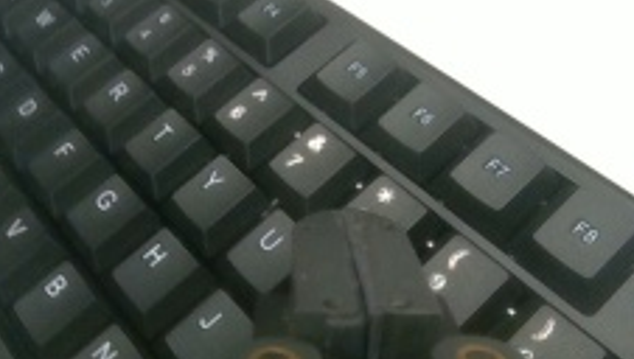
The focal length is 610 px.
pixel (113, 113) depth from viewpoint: 140 millimeters
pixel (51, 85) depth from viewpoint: 152 millimeters
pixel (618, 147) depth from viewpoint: 142 millimeters
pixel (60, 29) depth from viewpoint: 159 millimeters
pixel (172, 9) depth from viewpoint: 154 millimeters
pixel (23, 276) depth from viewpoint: 121 millimeters
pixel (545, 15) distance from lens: 166 millimeters
